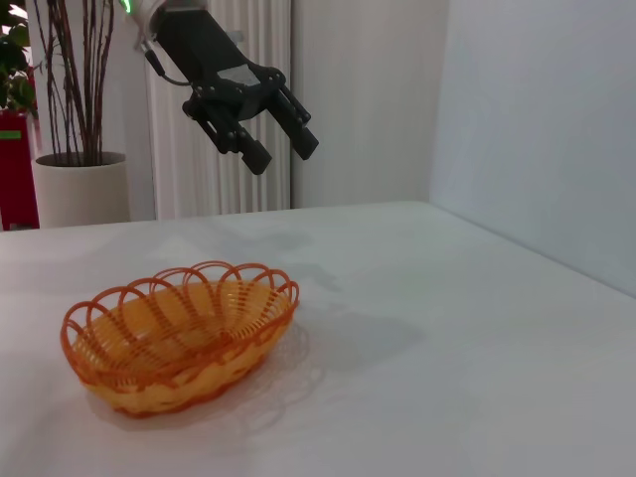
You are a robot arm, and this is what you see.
<question>Range to the spot at pixel column 25, row 190 (centimeters)? Roughly is fine. Digits only.</question>
<answer>274</answer>
<question>What distance separates the spot at pixel column 256, row 227 from the camera (centimeters)? Roughly is fine. Digits only.</question>
<answer>75</answer>
<question>Compute the depth of the spot at pixel column 61, row 446 in camera coordinates. In centimeters, please. Roughly is fine. Digits only.</question>
<answer>34</answer>
<question>Taking the spot at pixel column 157, row 423 as the reference, how far behind it is the spot at pixel column 154, row 87 in depth (centimeters)? Roughly is fine. Digits only.</question>
<answer>115</answer>
<question>From the camera, how far is the spot at pixel column 283, row 421 (centimeters)? Roughly is fine. Digits only.</question>
<answer>36</answer>
